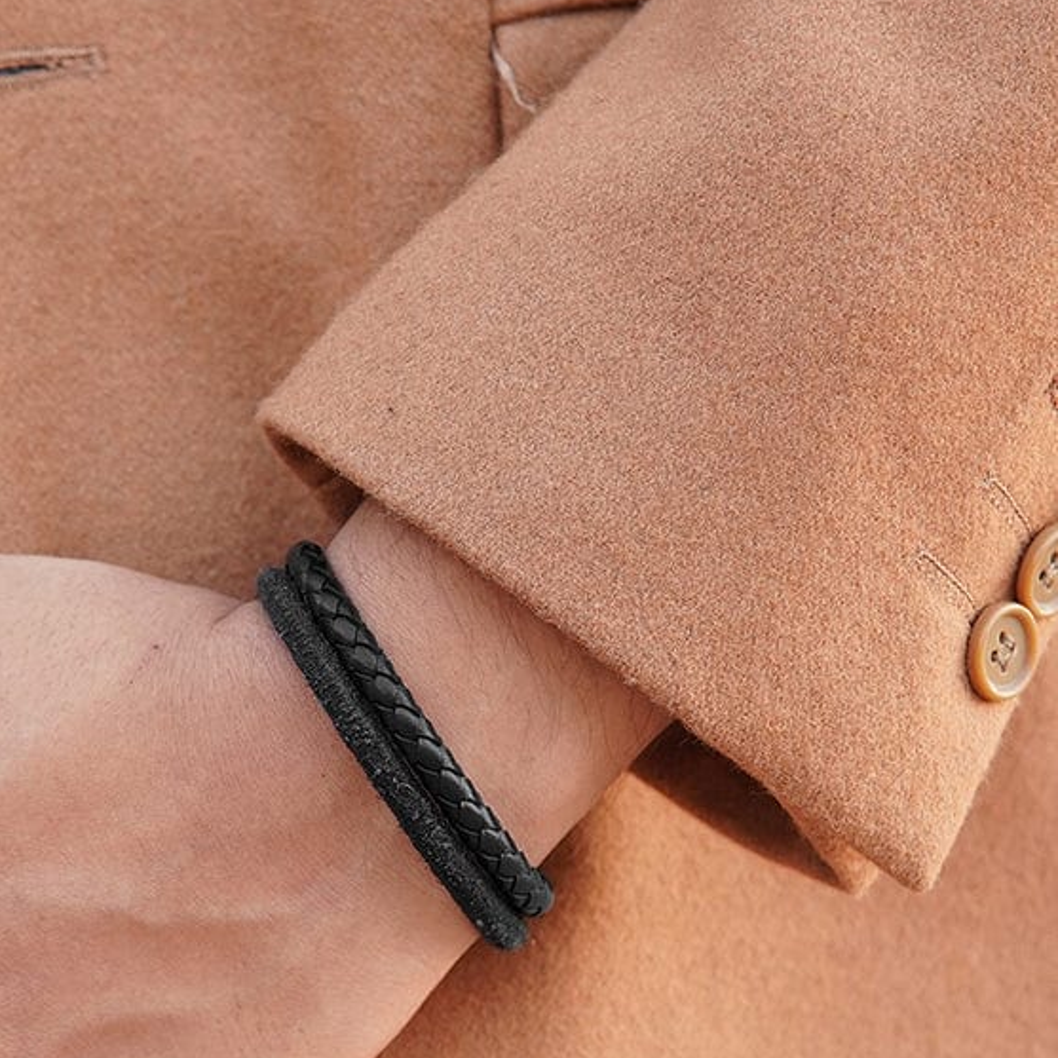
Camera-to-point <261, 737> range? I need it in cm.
37.5 cm.
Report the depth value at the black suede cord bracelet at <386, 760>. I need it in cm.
36.8 cm.
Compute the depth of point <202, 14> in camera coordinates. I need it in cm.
40.3 cm.
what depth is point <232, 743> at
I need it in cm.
37.5 cm.
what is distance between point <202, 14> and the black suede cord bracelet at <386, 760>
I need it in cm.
12.6 cm.
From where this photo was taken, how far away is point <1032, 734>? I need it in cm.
41.6 cm.
